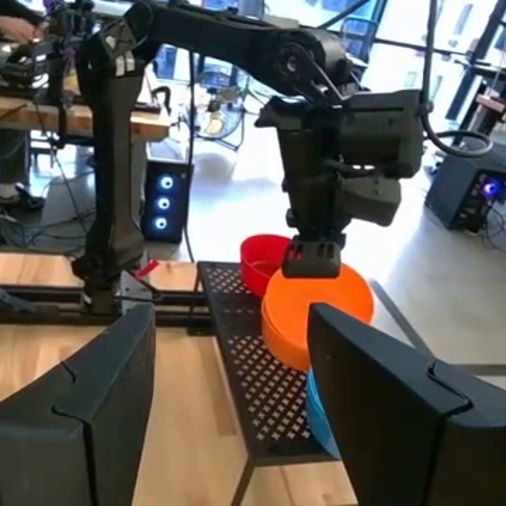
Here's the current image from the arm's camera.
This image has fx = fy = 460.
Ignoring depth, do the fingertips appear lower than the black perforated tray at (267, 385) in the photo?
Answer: No
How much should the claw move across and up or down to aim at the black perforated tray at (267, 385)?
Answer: Right 6 centimetres, down 26 centimetres
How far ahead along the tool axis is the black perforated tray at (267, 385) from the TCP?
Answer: 32 centimetres
